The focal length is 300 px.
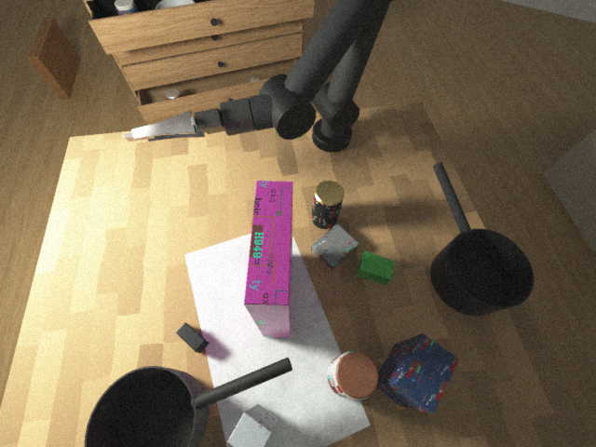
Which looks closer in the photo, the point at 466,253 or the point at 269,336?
the point at 269,336

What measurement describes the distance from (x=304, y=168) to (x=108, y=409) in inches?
26.38

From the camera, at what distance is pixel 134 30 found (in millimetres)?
1133

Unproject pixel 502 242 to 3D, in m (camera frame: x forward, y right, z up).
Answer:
(0.659, 0.446, -0.042)

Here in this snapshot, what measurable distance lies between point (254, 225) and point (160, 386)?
40.7cm

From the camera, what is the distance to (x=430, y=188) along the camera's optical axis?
0.817 m

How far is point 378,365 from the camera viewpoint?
2.002 feet

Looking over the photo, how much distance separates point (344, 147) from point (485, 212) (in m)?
1.025

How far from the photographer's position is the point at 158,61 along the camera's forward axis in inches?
54.41

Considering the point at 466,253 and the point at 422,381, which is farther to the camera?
the point at 466,253

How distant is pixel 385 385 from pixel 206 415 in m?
0.326

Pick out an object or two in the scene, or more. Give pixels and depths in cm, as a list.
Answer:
- can [327,204]: 64.7 cm
- box [271,259]: 39.8 cm

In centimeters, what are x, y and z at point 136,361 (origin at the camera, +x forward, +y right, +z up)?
(60.5, -32.4, -27.7)

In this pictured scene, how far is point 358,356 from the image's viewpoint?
19.71 inches

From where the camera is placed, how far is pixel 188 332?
59.6 centimetres

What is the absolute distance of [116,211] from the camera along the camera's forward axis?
76.5 centimetres

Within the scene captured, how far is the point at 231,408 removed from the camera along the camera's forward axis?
571 millimetres

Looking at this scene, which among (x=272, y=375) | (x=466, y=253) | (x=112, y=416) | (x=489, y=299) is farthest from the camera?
(x=466, y=253)
